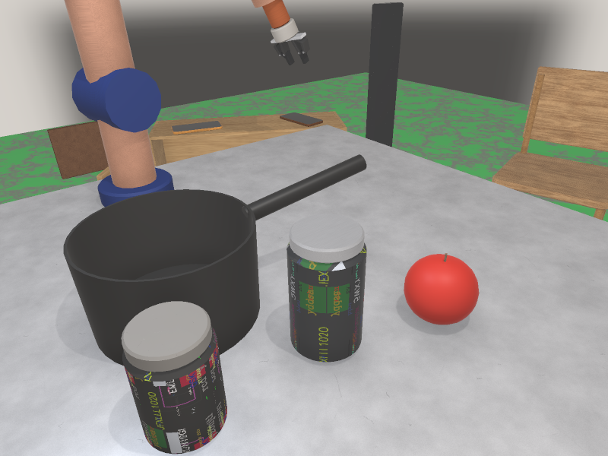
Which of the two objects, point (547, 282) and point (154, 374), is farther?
point (547, 282)

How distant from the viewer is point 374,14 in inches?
58.97

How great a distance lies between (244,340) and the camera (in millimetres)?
499

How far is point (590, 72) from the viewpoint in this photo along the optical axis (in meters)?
1.857

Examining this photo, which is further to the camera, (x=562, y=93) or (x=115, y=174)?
(x=562, y=93)

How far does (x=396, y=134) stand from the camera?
389.9cm

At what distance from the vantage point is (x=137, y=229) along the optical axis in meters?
0.576

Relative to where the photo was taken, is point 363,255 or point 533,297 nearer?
point 363,255

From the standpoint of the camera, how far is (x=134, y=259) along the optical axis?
0.587 m

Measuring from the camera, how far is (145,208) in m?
0.571

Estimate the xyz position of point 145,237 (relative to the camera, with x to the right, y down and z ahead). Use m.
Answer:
(-0.207, 0.012, 0.586)

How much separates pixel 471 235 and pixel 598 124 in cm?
164.5

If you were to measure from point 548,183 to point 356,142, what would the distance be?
3.772ft

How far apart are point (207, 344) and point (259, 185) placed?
54.1cm

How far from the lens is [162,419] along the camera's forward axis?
0.353 m

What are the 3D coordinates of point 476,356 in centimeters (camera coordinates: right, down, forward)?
(18.0, 13.5, 47.1)

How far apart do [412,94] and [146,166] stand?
4843mm
